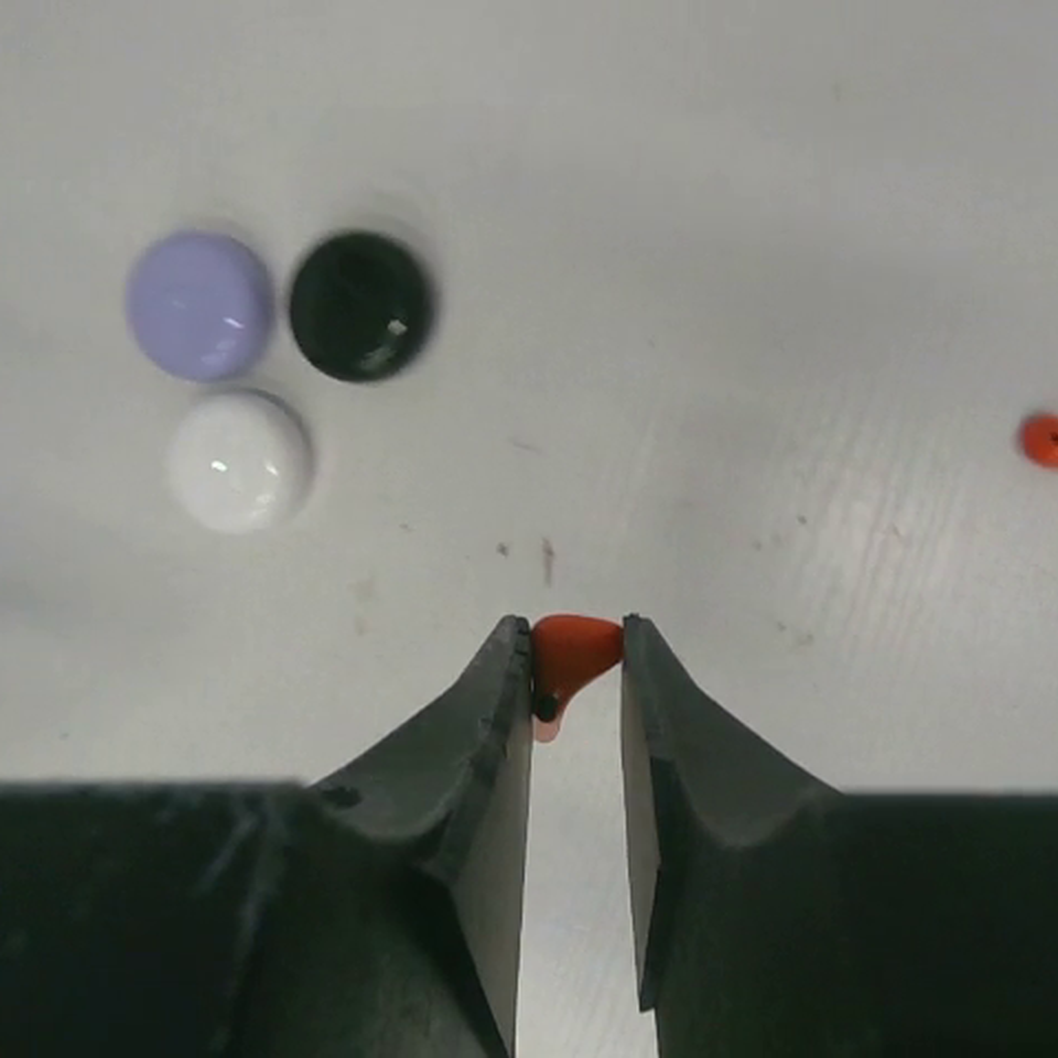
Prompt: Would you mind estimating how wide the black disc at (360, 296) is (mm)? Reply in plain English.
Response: Edge to edge, the black disc at (360, 296) spans 46 mm.

